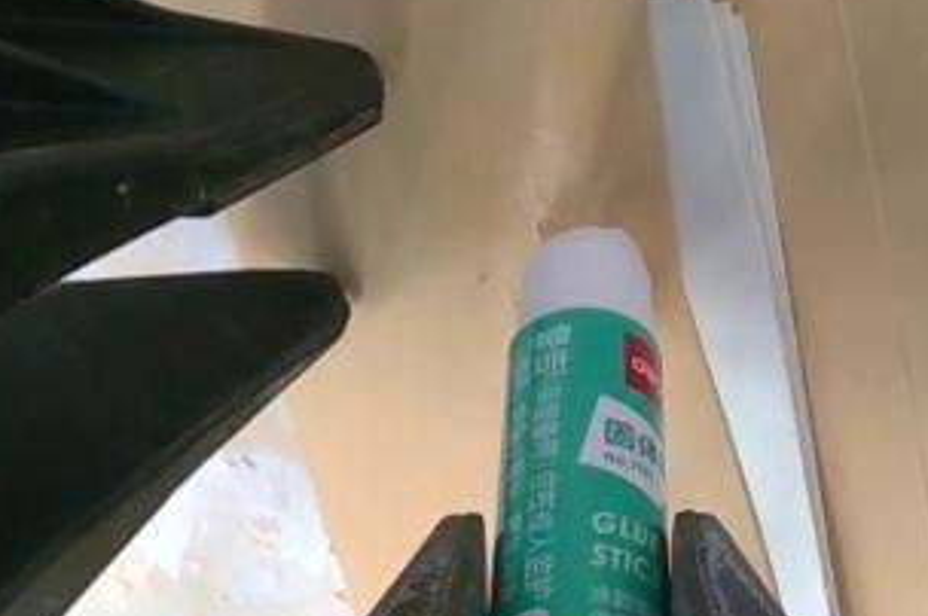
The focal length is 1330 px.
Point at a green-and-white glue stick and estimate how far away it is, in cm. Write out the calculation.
Pixel: (581, 495)
Edge pixels: (496, 538), (667, 538)
Size in pixels = 667 - 496 = 171 px
Actual size ≈ 1.8 cm
Distance = focal length · actual size / size in pixels = 1330 · 1.8 / 171 = 14.0 cm
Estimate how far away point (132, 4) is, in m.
0.17
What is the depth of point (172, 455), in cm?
17.2
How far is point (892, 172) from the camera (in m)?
0.16
